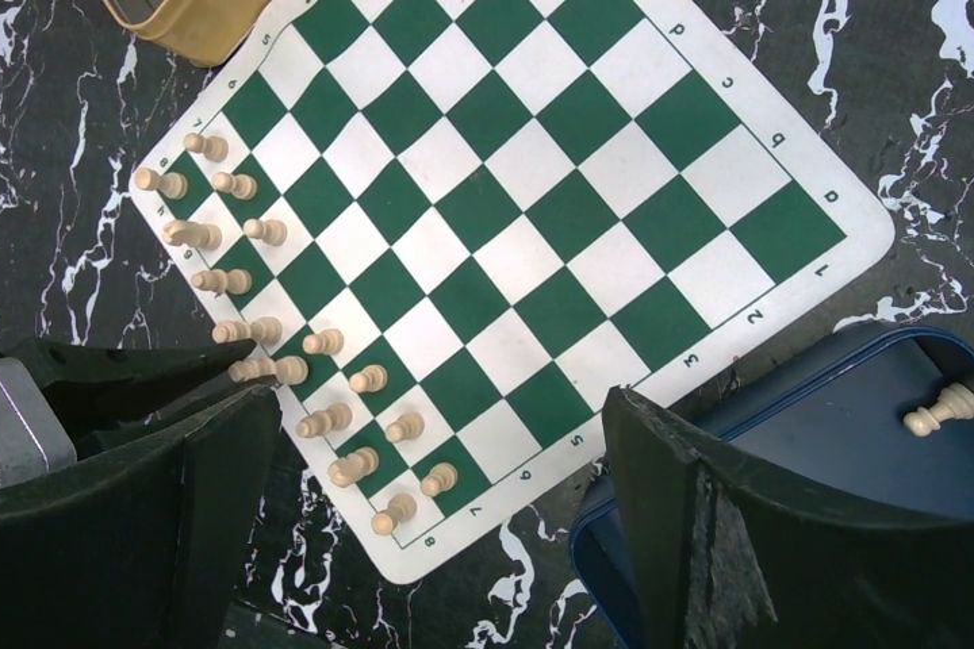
Sideways distance, fingertips to the dark blue tray @ (840,446)?
[1] right: 18.9 cm
[2] left: 18.9 cm
1
hmm, the lone pawn @ (948,403)... left of my hand or right?
[1] left
[2] right
2
Camera-to-dark blue tray @ (840,446) range?
[1] 10.1 cm
[2] 6.1 cm
[3] 28.1 cm
[4] 16.8 cm
3
If we only count the gripper's forward direction, how far is the lone pawn @ (948,403) from the fingertips?
[1] 3.1 cm
[2] 9.3 cm
[3] 5.4 cm
[4] 15.9 cm
3
